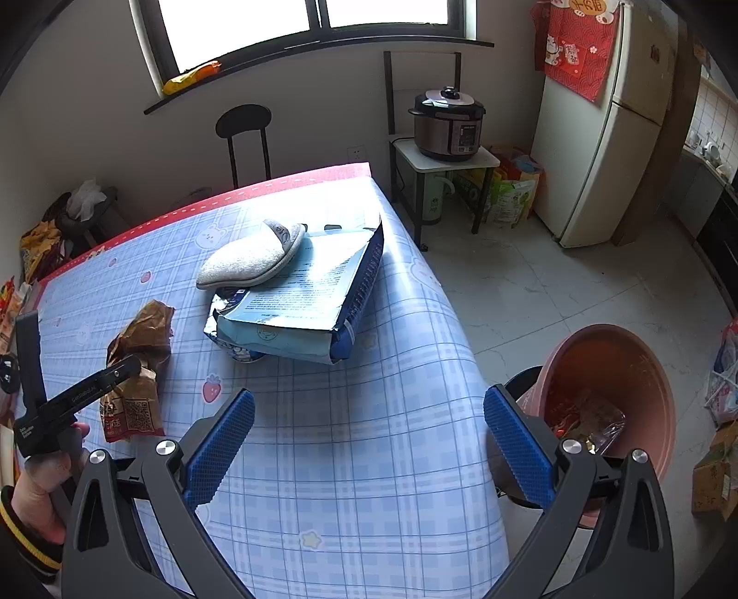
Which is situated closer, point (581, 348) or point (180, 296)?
point (581, 348)

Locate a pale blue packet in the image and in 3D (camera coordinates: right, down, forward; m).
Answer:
(305, 295), at (-0.052, -0.009, 0.236)

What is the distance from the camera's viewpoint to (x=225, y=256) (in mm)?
296

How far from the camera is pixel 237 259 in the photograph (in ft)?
0.914

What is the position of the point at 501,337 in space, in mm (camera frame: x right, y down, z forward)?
(532, 121, 1034)

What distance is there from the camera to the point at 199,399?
252mm

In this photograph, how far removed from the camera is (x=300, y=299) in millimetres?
233

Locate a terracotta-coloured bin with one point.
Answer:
(607, 392)

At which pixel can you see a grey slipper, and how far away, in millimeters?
(252, 261), 265 millimeters

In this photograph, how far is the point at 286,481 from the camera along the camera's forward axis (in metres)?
0.204

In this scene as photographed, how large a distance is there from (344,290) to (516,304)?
109.9cm

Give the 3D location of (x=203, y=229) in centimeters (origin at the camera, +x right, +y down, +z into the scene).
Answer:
(-27.7, -13.0, 41.2)

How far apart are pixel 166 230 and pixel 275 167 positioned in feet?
3.030

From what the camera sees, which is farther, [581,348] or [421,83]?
[421,83]

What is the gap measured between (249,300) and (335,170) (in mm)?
313

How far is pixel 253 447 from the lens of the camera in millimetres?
223

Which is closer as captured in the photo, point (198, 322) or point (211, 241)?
point (198, 322)

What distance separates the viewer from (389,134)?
119.1 centimetres

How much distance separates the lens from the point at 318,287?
0.791 ft

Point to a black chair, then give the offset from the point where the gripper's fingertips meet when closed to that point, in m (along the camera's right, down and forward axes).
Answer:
(244, 120), offset (-0.457, -0.724, 0.685)

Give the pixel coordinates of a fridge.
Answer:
(604, 120)

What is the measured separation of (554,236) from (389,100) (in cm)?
110.2

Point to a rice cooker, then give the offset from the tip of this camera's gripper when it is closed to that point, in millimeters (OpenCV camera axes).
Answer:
(448,122), offset (286, -691, 699)
